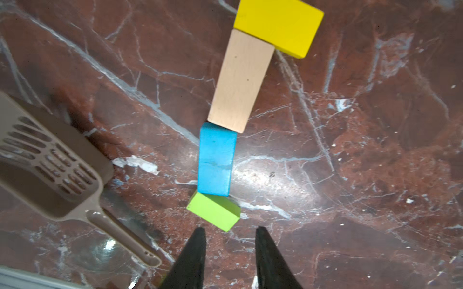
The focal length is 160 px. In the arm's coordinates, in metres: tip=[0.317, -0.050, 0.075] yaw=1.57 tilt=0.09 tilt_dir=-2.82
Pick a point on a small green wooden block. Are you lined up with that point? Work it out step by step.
Small green wooden block: at (213, 211)
Where the gripper would land: (232, 181)
Offset right in the picture ≈ -0.019 m
Offset up in the picture ≈ -0.035 m
Picture right, in the arm's axes = (cos(yaw), sin(yaw)) = (cos(1.57), sin(1.57)) = (0.001, 1.000)
Picture up, in the arm's axes = (-sin(yaw), cos(yaw)) = (-1.000, 0.001)
Move = offset right × picture right + offset up × picture up = -0.019 × (0.001, 1.000) + (-0.035) × (-1.000, 0.001) = (0.035, -0.019) m
Target = tip + move = (0.317, -0.050) + (0.035, -0.019) = (0.352, -0.069) m
Length of the move = √(0.035² + (-0.019)²) = 0.040 m
Lined up (within 0.02 m)? 0.040 ≥ 0.02, so no
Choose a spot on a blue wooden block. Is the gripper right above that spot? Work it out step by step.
Blue wooden block: at (216, 159)
Where the gripper would land: (232, 181)
Offset right in the picture ≈ -0.013 m
Offset up in the picture ≈ 0.021 m
Picture right, in the arm's axes = (cos(yaw), sin(yaw)) = (cos(1.57), sin(1.57)) = (0.001, 1.000)
Picture up, in the arm's axes = (-sin(yaw), cos(yaw)) = (-1.000, 0.001)
Move = offset right × picture right + offset up × picture up = -0.013 × (0.001, 1.000) + 0.021 × (-1.000, 0.001) = (-0.021, -0.013) m
Target = tip + move = (0.317, -0.050) + (-0.021, -0.013) = (0.296, -0.063) m
Length of the move = √((-0.021)² + (-0.013)²) = 0.025 m
Lined up (within 0.02 m)? 0.025 ≥ 0.02, so no
